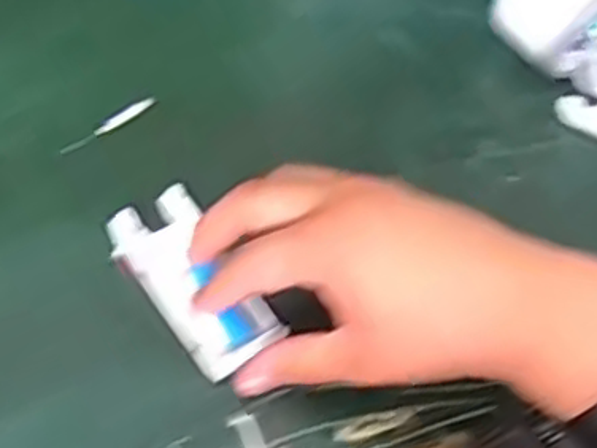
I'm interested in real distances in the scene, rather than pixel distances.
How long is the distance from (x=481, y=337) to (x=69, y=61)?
29.4 cm

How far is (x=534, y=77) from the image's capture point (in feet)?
1.851

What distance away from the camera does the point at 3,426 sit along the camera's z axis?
1.398ft

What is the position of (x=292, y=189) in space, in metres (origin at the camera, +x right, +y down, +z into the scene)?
(-0.003, -0.015, 0.418)

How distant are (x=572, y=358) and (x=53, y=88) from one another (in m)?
0.321

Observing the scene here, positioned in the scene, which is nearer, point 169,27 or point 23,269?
point 23,269

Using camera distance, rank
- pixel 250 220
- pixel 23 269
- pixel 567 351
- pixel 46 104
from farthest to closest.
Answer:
pixel 46 104 → pixel 23 269 → pixel 250 220 → pixel 567 351

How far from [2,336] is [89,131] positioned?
129mm

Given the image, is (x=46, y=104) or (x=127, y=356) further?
(x=46, y=104)

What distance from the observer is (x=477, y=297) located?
0.377 metres

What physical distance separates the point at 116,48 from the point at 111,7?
29mm

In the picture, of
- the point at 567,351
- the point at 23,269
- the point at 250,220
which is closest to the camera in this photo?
the point at 567,351

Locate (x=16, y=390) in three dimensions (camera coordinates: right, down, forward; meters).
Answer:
(-0.137, 0.081, 0.439)

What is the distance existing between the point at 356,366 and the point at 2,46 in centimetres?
28.9

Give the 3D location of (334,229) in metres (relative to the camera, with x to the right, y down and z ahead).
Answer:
(0.015, 0.003, 0.389)

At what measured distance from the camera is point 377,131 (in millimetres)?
551

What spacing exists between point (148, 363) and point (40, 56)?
198 mm

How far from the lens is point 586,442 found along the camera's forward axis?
0.386 metres

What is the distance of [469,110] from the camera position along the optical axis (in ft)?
1.846

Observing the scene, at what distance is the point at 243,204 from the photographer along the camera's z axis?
436mm

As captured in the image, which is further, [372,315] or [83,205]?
[83,205]

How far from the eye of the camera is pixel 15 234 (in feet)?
1.590

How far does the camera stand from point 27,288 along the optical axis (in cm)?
47.0
